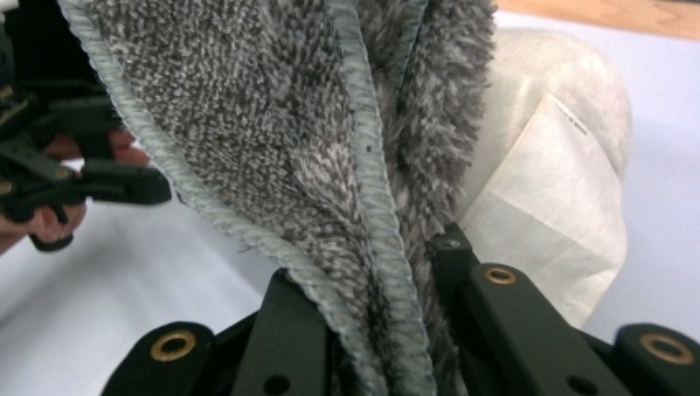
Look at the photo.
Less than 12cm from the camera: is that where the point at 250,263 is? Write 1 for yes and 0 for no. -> 0
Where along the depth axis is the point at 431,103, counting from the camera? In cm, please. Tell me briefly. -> The depth is 8cm.
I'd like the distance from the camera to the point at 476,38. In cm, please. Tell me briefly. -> I'd estimate 8cm.
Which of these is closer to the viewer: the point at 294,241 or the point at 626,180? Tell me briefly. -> The point at 294,241 is nearer.
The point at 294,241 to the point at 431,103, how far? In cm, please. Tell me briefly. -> I'd say 4cm.
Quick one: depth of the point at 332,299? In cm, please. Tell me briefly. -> Approximately 7cm.
